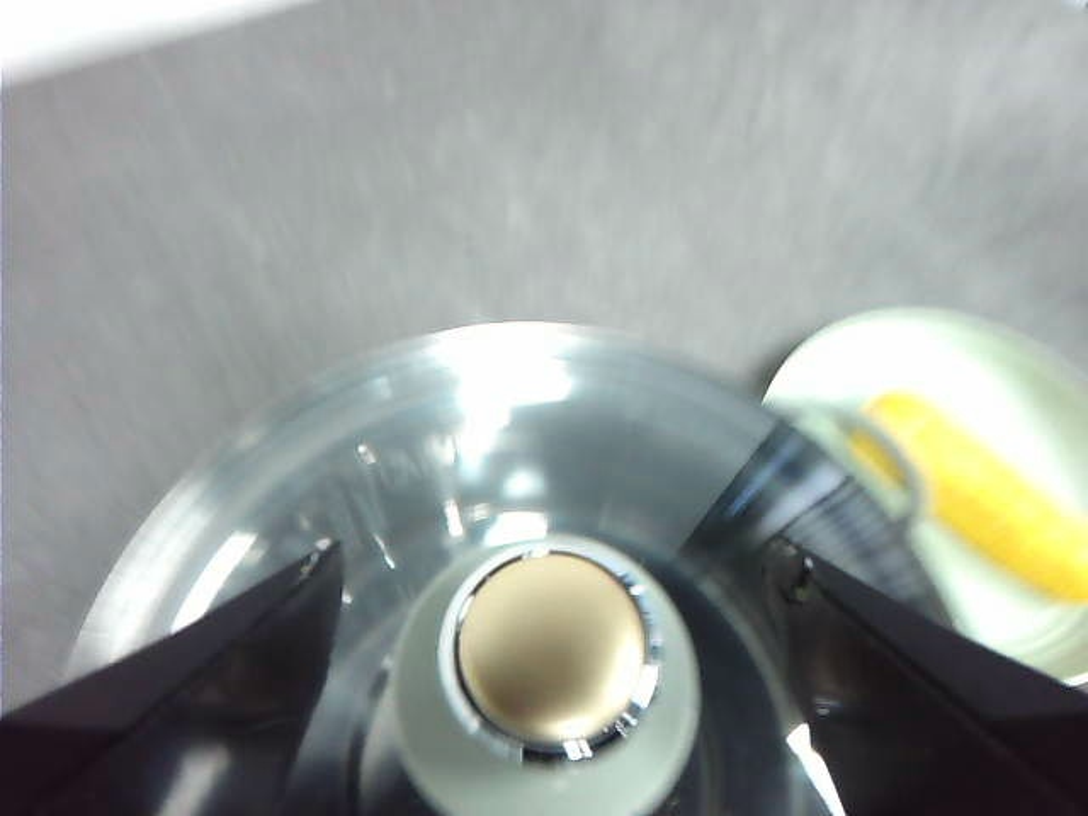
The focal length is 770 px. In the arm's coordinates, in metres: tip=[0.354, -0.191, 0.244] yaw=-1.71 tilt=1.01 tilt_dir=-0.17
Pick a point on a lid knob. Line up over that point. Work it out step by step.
Lid knob: at (553, 650)
Where the gripper would land: (550, 634)
Error right in the image ≈ 0.000 m
Error up in the image ≈ -0.003 m
Image right, in the arm's axes = (cos(yaw), sin(yaw)) = (cos(-1.71), sin(-1.71)) = (-0.139, -0.990)
Image up, in the arm's axes = (-sin(yaw), cos(yaw)) = (0.990, -0.139)
Move = error right × image right + error up × image up = 0.000 × (-0.139, -0.990) + (-0.003) × (0.990, -0.139) = (-0.003, 0.000) m
Goal = tip + move = (0.354, -0.191) + (-0.003, 0.000) = (0.351, -0.191) m
Length of the move = √((-0.003)² + 0.000²) = 0.003 m
Already lined up (within 0.02 m)? 0.003 < 0.02, so yes
